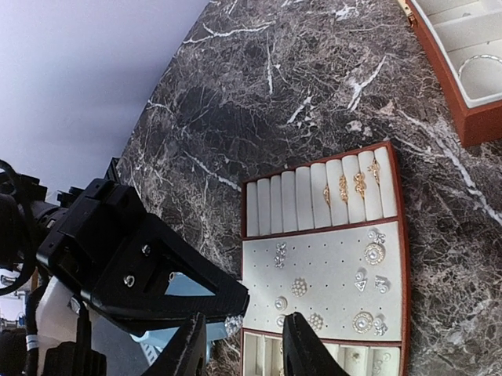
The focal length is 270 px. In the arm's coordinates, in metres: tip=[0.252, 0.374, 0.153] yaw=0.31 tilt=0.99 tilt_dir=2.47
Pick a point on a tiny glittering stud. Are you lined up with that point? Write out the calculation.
Tiny glittering stud: at (233, 323)
Spot straight below the gripper: (350, 295)
Offset right in the picture ≈ -0.029 m
Offset up in the picture ≈ -0.006 m
Picture right, in the arm's axes = (cos(yaw), sin(yaw)) = (cos(0.31), sin(0.31)) = (0.952, 0.305)
Picture up, in the arm's axes = (-sin(yaw), cos(yaw)) = (-0.305, 0.952)
Move = offset right · picture right + offset up · picture up = -0.029 · (0.952, 0.305) + (-0.006) · (-0.305, 0.952) = (-0.026, -0.015) m
Target = tip + move = (0.252, 0.374) + (-0.026, -0.015) = (0.226, 0.359) m
Distance to move = √((-0.026)² + (-0.015)²) = 0.030 m
Lined up (within 0.02 m)? 0.030 ≥ 0.02, so no
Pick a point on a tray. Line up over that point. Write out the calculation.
Tray: at (329, 270)
Spot straight below the gripper: (350, 295)
Offset right in the picture ≈ -0.017 m
Offset up in the picture ≈ 0.020 m
Picture right, in the arm's axes = (cos(yaw), sin(yaw)) = (cos(0.31), sin(0.31)) = (0.952, 0.305)
Picture up, in the arm's axes = (-sin(yaw), cos(yaw)) = (-0.305, 0.952)
Move = offset right · picture right + offset up · picture up = -0.017 · (0.952, 0.305) + 0.020 · (-0.305, 0.952) = (-0.022, 0.014) m
Target = tip + move = (0.252, 0.374) + (-0.022, 0.014) = (0.230, 0.388) m
Distance to move = √((-0.022)² + 0.014²) = 0.026 m
Lined up before the move (within 0.02 m)? 0.026 ≥ 0.02, so no
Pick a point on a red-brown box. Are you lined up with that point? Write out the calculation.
Red-brown box: at (467, 121)
Spot straight below the gripper: (350, 295)
Offset right in the picture ≈ 0.106 m
Offset up in the picture ≈ 0.097 m
Picture right, in the arm's axes = (cos(yaw), sin(yaw)) = (cos(0.31), sin(0.31)) = (0.952, 0.305)
Picture up, in the arm's axes = (-sin(yaw), cos(yaw)) = (-0.305, 0.952)
Move = offset right · picture right + offset up · picture up = 0.106 · (0.952, 0.305) + 0.097 · (-0.305, 0.952) = (0.071, 0.125) m
Target = tip + move = (0.252, 0.374) + (0.071, 0.125) = (0.323, 0.499) m
Distance to move = √(0.071² + 0.125²) = 0.144 m
Lined up (within 0.02 m)? 0.144 ≥ 0.02, so no
